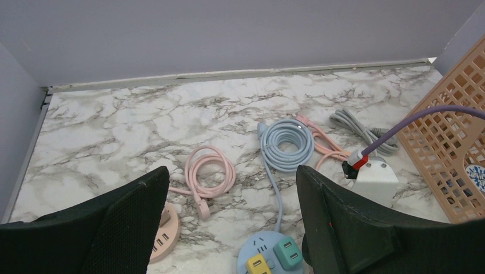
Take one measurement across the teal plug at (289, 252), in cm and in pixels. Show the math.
Actual size ≈ 3.7 cm
Endpoints: (278, 259), (298, 247)
Size in pixels = √((298 - 278)² + (259 - 247)²) = 23 px
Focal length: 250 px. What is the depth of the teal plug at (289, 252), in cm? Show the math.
Depth = focal length · actual size / size in pixels = 250 · 3.7 / 23 = 40.2 cm
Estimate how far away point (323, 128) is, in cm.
61.1
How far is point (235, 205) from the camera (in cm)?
48.7
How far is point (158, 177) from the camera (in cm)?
12.9
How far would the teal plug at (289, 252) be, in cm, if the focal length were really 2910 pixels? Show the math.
Depth = focal length · actual size / size in pixels = 2910 · 3.7 / 23 = 468.1 cm
